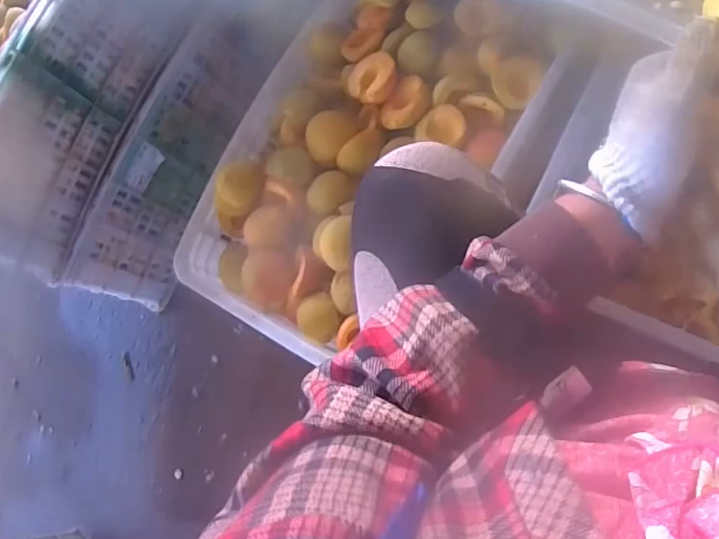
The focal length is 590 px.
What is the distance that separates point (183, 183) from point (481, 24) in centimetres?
61.9

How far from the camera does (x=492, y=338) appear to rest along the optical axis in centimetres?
33.1

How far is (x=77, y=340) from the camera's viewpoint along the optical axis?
1.233 meters

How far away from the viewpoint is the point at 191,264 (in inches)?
30.59

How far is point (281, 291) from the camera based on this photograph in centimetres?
75.3

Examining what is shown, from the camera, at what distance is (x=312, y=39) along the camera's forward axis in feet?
2.566

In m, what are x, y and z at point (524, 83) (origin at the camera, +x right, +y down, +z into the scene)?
(0.182, -0.223, 0.656)

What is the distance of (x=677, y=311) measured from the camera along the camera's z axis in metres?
0.605

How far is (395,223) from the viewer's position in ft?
1.524

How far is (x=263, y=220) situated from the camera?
76.3 cm

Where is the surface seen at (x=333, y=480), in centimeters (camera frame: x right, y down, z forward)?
(-1.6, 9.3, 25.5)

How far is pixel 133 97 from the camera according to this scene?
89.9 cm

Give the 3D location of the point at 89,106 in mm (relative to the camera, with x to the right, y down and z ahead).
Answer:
(-437, -249, 821)
